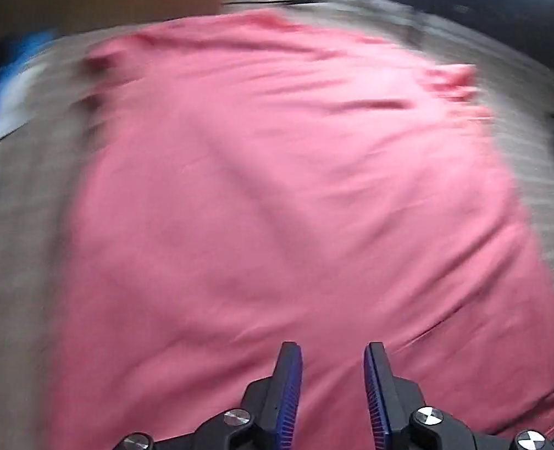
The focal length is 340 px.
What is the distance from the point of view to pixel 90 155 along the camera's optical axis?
0.283 m

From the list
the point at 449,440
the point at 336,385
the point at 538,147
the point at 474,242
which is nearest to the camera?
the point at 449,440

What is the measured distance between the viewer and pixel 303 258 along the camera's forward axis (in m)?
0.251

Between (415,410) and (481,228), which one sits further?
(481,228)

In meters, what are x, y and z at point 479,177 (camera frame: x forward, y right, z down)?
(0.340, 0.232, -0.061)

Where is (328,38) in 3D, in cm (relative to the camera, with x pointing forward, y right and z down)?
(44.0, 6.4, -27.5)

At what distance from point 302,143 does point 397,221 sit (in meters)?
0.114

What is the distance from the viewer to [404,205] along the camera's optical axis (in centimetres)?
29.6

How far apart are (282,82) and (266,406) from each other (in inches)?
13.87

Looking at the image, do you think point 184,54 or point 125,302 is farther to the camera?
point 184,54

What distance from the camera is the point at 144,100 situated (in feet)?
1.047

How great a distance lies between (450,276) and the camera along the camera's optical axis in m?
0.262

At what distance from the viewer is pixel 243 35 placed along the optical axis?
1.314 feet

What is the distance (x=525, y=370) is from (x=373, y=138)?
27.7cm

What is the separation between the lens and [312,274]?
0.807 ft

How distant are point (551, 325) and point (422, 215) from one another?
0.606 feet

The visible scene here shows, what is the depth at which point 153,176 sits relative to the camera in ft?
0.893

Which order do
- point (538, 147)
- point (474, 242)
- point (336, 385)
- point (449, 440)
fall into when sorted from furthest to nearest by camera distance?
point (538, 147)
point (474, 242)
point (336, 385)
point (449, 440)

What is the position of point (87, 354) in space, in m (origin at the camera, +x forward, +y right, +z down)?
(0.195, -0.135, 0.083)

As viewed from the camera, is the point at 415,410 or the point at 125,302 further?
the point at 125,302

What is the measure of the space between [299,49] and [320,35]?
2.54 inches

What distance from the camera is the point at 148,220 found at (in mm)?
251

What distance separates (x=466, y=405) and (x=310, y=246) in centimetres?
17.9
